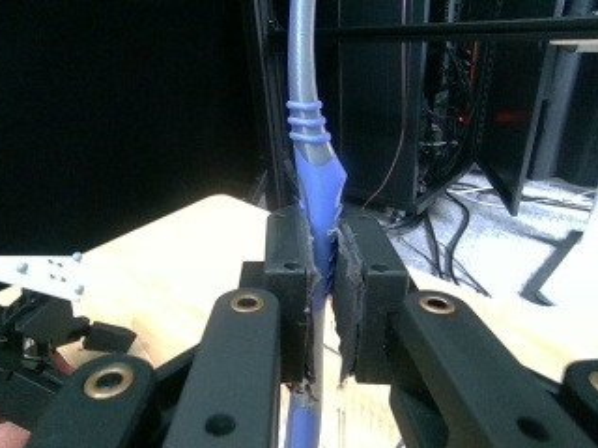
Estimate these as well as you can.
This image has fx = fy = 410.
What is the depth value of the spot at pixel (378, 243)? Don't use digits.
Answer: Nine centimetres.
How much depth separates the spot at pixel (363, 295) from the white plate at (23, 269)? Don't use digits.
Answer: Sixteen centimetres.
Looking at this photo, what's the depth of the spot at pixel (242, 338)? Don't use digits.
Answer: Six centimetres.
Judging from the image, how far is the white plate at (23, 269) from the spot at pixel (363, 295)? Don't use digits.
Answer: Twenty-four centimetres.
